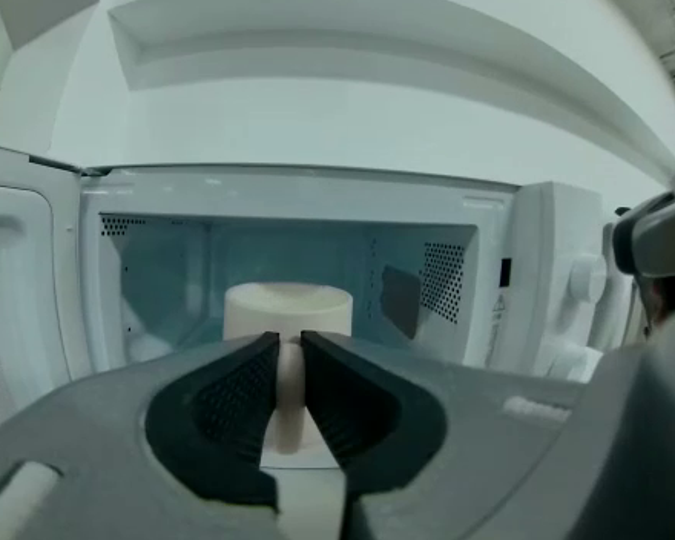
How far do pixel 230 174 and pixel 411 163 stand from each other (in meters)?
0.48

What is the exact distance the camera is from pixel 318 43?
1.306 feet

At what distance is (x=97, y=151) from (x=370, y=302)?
652 millimetres

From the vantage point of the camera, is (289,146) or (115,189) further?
(289,146)

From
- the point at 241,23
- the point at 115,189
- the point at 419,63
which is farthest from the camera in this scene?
the point at 419,63

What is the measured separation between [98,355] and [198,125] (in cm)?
49.7

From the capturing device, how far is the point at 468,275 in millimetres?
177

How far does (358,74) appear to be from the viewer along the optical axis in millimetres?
432

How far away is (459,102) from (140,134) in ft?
2.72

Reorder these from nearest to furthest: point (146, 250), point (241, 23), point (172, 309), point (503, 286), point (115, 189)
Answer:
point (115, 189) < point (503, 286) < point (146, 250) < point (172, 309) < point (241, 23)

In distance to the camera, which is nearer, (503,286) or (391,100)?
(503,286)

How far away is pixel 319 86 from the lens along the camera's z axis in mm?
423

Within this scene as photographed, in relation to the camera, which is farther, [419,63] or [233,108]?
[419,63]

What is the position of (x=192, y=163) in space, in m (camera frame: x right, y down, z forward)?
(-0.092, -0.066, 0.117)

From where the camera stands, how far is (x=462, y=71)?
0.47 m

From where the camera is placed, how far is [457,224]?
6.40 inches

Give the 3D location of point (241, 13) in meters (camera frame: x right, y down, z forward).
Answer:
(-0.196, -0.580, 0.293)

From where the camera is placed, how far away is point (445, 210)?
156 millimetres

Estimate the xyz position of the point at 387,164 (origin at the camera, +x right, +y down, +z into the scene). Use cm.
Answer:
(11.8, -23.0, 48.3)

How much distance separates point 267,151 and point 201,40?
0.38 metres

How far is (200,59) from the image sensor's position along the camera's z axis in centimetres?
35.3

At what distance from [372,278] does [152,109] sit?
0.64m

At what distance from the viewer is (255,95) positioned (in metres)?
0.40
